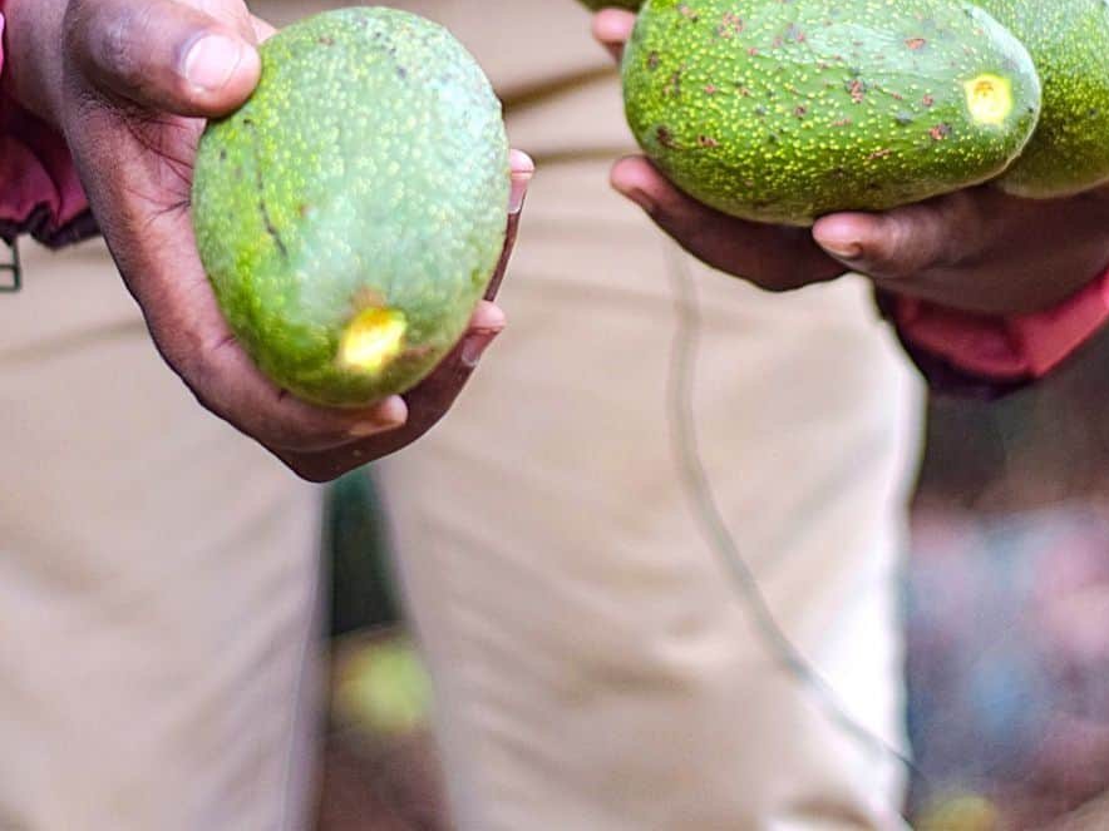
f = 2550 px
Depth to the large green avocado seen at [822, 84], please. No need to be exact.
67 centimetres.
